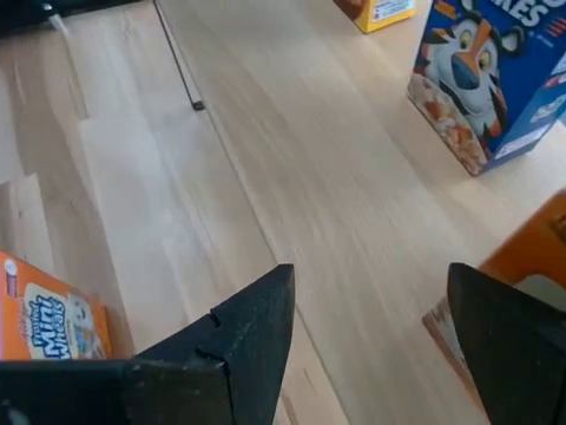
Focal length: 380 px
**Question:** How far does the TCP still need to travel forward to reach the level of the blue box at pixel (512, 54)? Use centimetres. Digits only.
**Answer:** 7.5

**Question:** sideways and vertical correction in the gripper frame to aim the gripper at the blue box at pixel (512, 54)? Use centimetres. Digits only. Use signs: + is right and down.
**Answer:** 6.1, -6.2

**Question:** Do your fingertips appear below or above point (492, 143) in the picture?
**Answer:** below

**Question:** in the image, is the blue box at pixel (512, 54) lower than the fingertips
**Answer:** no

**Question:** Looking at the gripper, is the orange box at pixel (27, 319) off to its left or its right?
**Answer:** left

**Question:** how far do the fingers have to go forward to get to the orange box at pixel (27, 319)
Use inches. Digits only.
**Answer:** 3.1

